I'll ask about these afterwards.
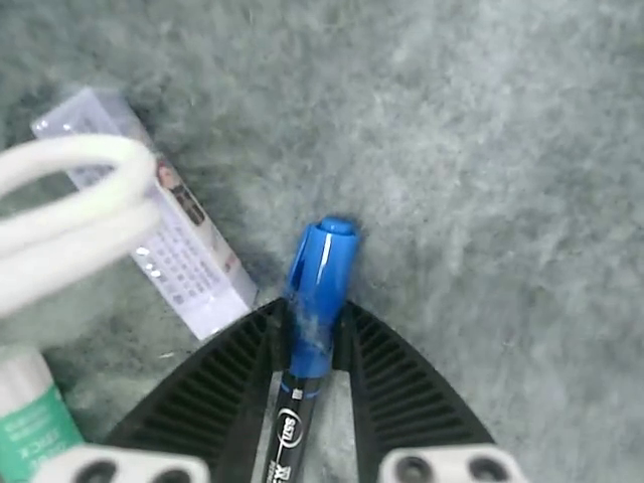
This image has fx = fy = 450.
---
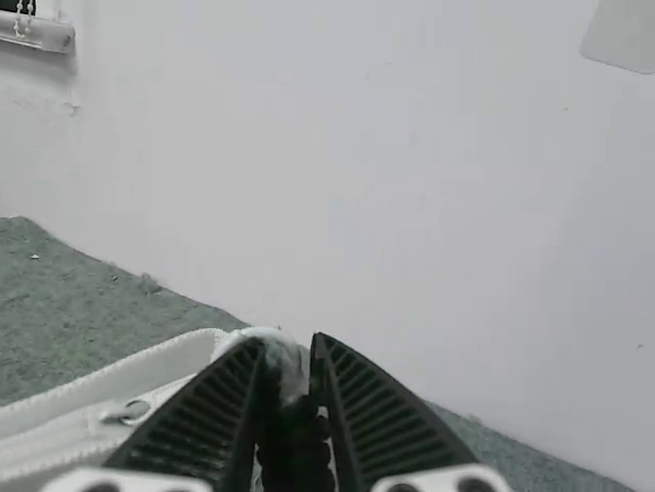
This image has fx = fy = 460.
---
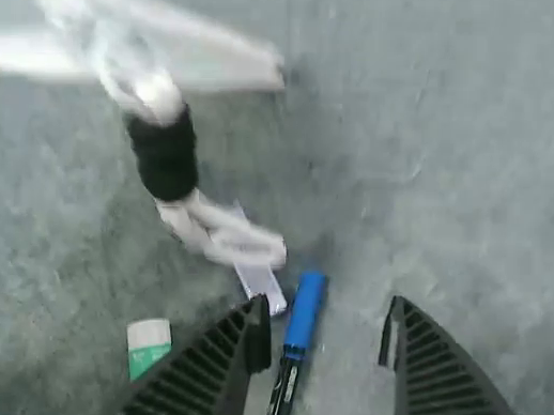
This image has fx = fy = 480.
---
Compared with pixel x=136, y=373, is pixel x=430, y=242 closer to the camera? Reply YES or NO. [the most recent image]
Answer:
NO.
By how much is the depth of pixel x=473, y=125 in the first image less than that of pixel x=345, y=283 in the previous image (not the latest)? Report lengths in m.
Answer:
0.423 m.
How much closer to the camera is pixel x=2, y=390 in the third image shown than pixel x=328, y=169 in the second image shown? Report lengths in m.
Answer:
0.267 m.
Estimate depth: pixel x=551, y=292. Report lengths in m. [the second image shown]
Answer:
0.456 m.
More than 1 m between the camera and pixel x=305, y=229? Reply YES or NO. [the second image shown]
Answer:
NO.
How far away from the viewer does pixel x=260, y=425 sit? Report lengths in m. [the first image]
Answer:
0.109 m.
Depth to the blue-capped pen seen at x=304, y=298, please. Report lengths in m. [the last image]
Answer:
0.240 m.
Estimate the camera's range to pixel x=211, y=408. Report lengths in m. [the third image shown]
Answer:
0.092 m.
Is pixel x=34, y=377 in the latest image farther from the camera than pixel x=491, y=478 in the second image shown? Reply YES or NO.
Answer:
YES.
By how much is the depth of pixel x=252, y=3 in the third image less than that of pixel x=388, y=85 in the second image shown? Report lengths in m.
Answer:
0.106 m.
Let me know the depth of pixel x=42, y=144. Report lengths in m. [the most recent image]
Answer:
0.290 m.
